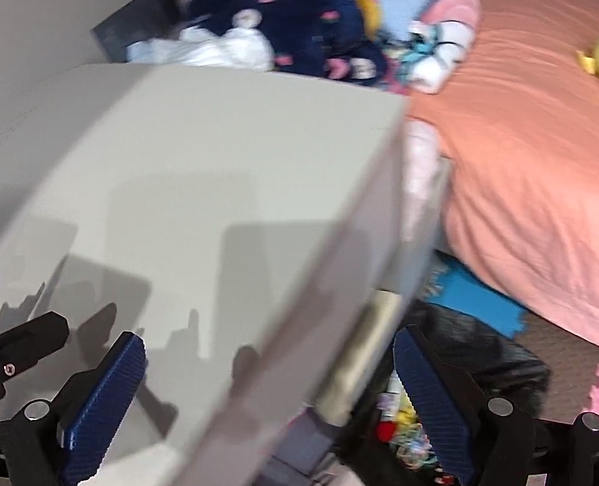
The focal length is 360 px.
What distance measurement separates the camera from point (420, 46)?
59.4cm

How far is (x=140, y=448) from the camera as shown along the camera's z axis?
14.8cm

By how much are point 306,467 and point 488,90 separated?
908 millimetres

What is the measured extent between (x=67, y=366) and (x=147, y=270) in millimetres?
80

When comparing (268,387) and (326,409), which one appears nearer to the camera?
(268,387)

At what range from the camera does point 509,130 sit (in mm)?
549

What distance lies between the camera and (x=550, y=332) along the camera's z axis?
0.756 meters

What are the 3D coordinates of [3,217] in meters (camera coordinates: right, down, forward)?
(-0.292, -0.025, 0.273)

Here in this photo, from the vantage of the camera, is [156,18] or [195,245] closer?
[195,245]

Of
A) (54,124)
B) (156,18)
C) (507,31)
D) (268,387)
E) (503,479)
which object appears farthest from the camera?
(507,31)

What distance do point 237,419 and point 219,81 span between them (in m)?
0.263

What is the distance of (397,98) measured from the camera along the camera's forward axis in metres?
0.239

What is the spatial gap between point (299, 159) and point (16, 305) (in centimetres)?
23.5

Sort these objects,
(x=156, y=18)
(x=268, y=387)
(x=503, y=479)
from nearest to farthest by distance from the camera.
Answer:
(x=503, y=479) → (x=268, y=387) → (x=156, y=18)

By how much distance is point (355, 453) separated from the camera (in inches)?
22.60

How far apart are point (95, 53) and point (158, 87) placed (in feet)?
0.860

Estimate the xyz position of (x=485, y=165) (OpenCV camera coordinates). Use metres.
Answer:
(0.328, -0.133, 0.571)

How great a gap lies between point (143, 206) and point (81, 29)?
408mm

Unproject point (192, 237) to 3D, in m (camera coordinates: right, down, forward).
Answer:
(-0.063, -0.003, 0.208)

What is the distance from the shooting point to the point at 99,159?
27.3 centimetres

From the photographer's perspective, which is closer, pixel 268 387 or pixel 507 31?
pixel 268 387

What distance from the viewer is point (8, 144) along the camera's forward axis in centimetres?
35.9

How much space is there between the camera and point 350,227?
212 mm
